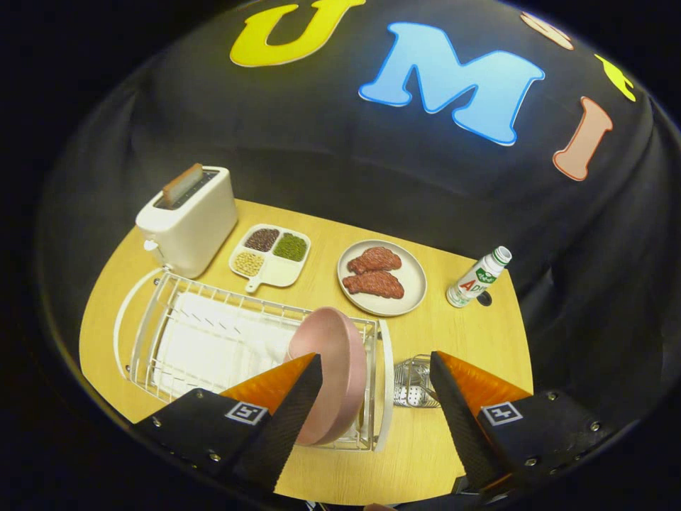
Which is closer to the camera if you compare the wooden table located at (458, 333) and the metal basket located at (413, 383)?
the metal basket

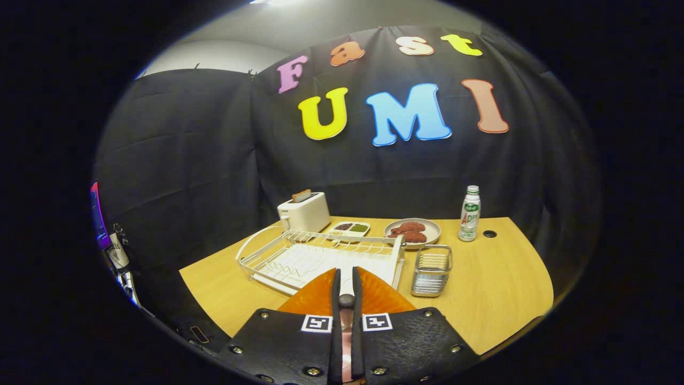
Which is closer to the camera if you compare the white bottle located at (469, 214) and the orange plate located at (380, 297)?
the orange plate

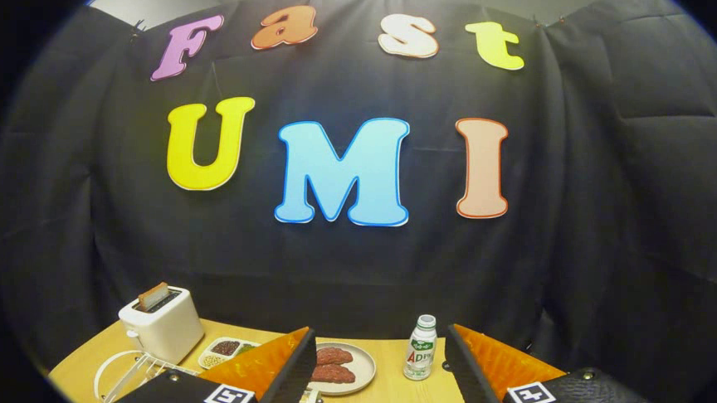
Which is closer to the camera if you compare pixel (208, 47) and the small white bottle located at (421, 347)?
the small white bottle located at (421, 347)

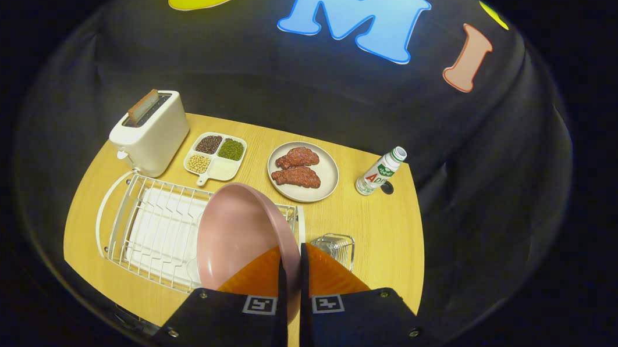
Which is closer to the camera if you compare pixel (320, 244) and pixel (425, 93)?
pixel (320, 244)

